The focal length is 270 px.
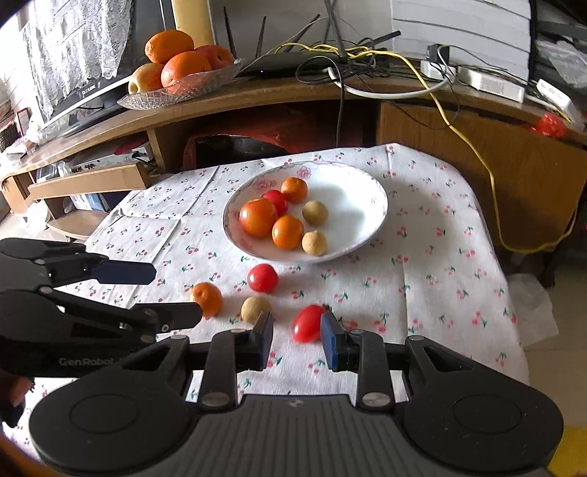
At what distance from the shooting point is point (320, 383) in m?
0.187

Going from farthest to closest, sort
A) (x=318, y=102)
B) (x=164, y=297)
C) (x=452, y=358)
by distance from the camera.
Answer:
(x=318, y=102) > (x=164, y=297) > (x=452, y=358)

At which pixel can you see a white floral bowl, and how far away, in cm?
[360,191], 31.2 cm

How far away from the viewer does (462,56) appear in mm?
409

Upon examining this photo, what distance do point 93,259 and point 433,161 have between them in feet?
1.324

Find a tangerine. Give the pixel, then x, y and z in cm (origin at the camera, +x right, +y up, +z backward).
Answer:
(208, 298), at (-7.7, -3.8, -23.1)

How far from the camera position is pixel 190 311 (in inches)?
6.44

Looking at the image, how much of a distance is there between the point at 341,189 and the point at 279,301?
0.166 meters

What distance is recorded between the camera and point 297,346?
21.1 centimetres

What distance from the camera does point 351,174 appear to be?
32.4 centimetres

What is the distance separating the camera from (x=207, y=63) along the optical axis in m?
0.337

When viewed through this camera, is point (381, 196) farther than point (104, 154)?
No

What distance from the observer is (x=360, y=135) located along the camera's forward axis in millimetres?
504

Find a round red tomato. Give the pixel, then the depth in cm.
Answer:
(262, 278), 24.3 cm

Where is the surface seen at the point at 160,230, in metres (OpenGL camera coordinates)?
(-0.187, 0.034, -0.347)

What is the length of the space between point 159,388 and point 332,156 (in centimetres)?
38.1

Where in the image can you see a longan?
(254,308)

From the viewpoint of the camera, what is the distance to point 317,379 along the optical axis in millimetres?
190

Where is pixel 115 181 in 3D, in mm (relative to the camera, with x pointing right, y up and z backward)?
(-363, 149, -451)

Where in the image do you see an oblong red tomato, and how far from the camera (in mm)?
(307, 324), 203 mm

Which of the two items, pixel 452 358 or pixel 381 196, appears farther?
pixel 381 196

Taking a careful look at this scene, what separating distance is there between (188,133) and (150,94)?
0.170 m
